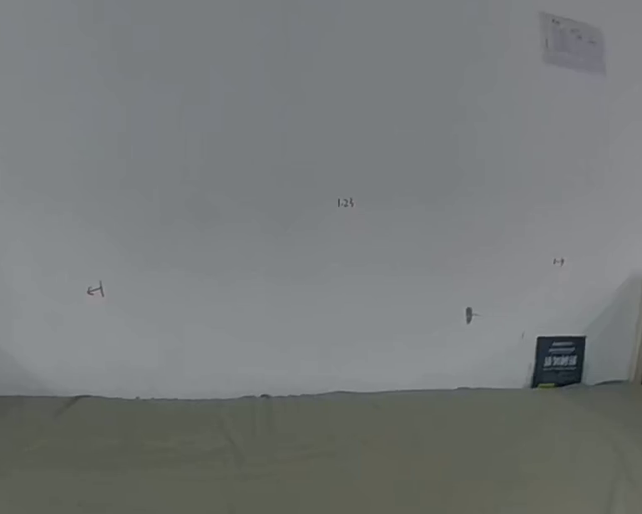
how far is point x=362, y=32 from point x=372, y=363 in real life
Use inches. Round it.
approximately 35 inches
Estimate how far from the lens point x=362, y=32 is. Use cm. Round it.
approximately 119 centimeters
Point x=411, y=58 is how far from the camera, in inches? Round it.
approximately 47 inches
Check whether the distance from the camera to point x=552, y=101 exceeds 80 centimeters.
yes
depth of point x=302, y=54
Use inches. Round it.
approximately 46 inches
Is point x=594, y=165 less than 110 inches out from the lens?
yes
